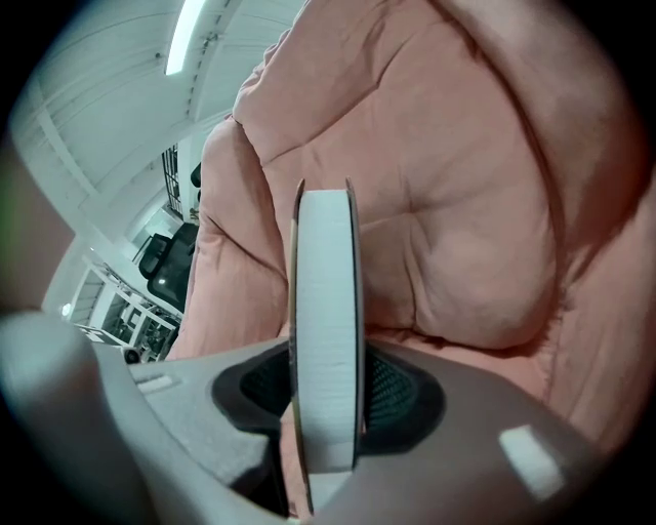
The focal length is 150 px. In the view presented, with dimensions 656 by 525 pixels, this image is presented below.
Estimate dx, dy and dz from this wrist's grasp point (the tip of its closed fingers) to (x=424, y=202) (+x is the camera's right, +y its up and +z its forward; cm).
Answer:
(9.4, 10.9, 1.5)

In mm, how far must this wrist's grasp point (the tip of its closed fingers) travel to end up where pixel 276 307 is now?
209

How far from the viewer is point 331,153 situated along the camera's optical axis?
0.565 ft

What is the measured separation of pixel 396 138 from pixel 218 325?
0.359m

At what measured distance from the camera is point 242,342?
235mm

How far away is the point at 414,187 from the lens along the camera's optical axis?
0.401ft

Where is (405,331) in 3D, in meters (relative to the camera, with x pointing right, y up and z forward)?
(0.097, -0.086, 0.176)

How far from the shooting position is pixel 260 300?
0.272m

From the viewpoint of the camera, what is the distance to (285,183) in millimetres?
230

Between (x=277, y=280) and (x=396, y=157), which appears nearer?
(x=396, y=157)

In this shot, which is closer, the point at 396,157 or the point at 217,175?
the point at 396,157

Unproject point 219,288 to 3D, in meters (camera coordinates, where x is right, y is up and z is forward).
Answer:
(-0.198, -0.044, 0.246)

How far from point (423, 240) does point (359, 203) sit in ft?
0.272

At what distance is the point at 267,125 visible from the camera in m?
0.183

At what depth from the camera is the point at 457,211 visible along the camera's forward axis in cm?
10.1

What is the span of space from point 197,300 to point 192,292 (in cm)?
4.1

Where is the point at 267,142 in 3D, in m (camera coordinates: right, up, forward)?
(-0.103, 0.204, 0.207)

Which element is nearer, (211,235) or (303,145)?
(303,145)

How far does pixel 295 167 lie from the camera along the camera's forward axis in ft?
0.692

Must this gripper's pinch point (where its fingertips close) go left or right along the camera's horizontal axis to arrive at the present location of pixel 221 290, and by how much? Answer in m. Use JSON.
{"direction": "left", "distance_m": 0.187}

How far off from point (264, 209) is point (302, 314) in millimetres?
261

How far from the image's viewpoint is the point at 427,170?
0.106 metres

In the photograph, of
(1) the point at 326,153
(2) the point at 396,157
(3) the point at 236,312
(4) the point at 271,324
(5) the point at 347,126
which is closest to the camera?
(2) the point at 396,157

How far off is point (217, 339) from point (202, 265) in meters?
0.151

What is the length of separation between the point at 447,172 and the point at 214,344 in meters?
0.379

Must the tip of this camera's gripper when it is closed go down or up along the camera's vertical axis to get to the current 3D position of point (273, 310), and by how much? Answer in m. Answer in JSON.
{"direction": "down", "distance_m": 0.036}

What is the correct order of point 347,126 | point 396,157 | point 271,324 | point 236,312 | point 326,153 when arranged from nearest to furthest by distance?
point 396,157
point 347,126
point 326,153
point 236,312
point 271,324
